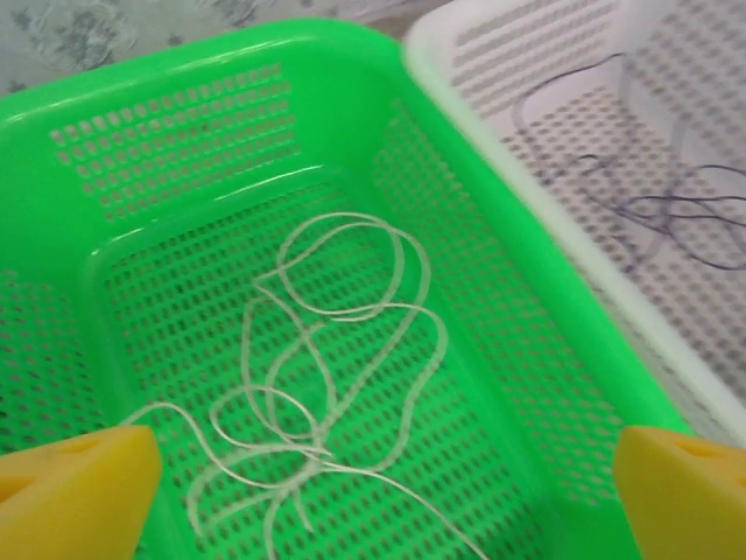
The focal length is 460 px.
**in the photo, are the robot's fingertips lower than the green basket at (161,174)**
Yes

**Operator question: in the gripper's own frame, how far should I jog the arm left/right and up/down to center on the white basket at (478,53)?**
Right 6 centimetres; up 8 centimetres

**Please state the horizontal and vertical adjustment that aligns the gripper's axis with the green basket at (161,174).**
Left 14 centimetres; up 1 centimetre

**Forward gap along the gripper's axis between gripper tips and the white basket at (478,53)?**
About 27 centimetres

